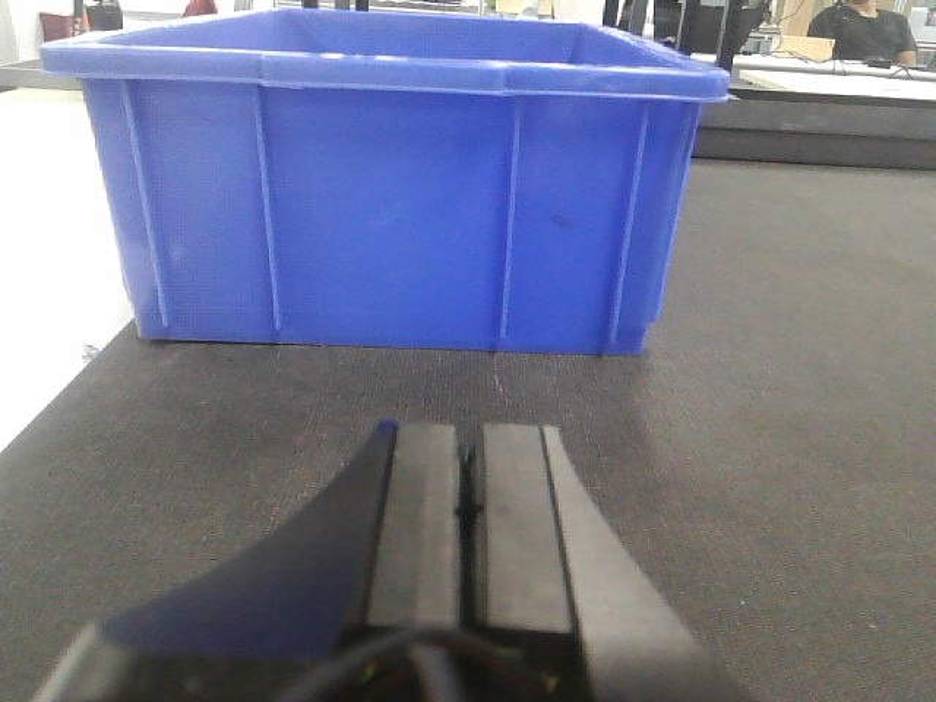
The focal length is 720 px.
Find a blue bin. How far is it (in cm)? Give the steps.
Pixel: (397, 176)
Opposite edges: (102, 170), (683, 189)
Apparent span = √((683 − 102)² + (189 − 170)²) = 581 px
Actual span ≈ 31.3 cm
Depth = focal length × actual span / apparent span = 720 × 31.3 / 581 = 38.8 cm
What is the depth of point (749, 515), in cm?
31.9
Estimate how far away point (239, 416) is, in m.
0.369
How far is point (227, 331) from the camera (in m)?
0.431
